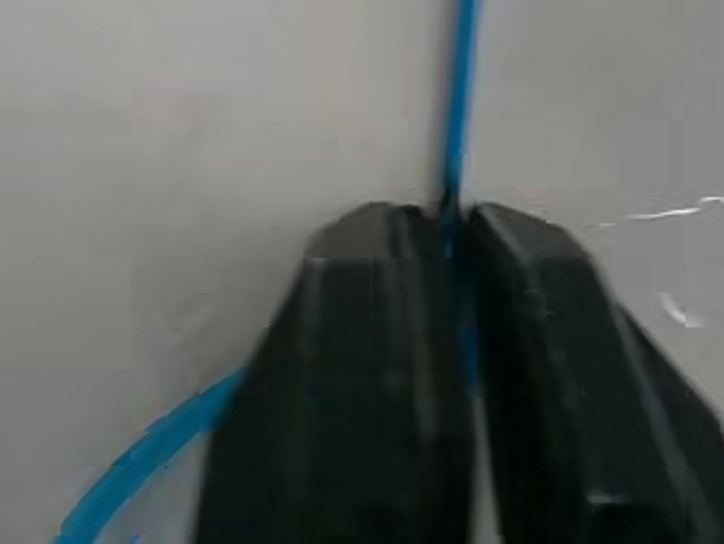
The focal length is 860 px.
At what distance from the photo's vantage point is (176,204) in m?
0.10

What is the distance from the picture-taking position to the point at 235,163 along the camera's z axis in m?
0.10

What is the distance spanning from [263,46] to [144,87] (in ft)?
0.05

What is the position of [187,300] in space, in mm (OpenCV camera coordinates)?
(-20, 3, 100)

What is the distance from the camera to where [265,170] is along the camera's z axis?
0.10 meters

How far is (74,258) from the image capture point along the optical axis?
10.0 centimetres

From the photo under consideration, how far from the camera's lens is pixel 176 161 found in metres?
0.10

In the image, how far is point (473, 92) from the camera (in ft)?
0.33

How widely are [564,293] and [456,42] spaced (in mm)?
40

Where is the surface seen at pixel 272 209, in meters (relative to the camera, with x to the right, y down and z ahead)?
(-0.011, -0.007, 0.099)

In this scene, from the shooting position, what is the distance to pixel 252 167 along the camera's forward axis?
99mm

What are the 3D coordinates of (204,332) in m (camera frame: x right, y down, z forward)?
(-0.018, 0.007, 0.099)

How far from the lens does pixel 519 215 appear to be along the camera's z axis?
0.08 m

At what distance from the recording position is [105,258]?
3.93 inches

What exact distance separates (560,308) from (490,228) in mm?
16
